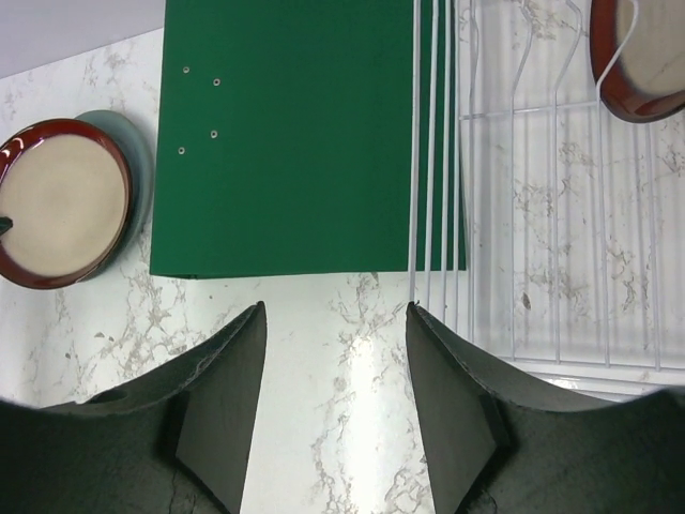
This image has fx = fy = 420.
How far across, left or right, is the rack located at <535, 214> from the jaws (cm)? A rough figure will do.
Roughly 16cm to the right.
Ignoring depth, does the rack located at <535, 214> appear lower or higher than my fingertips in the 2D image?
The rack located at <535, 214> is higher in the 2D image.
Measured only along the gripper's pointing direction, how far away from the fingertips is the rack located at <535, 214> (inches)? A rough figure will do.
Still 6in.
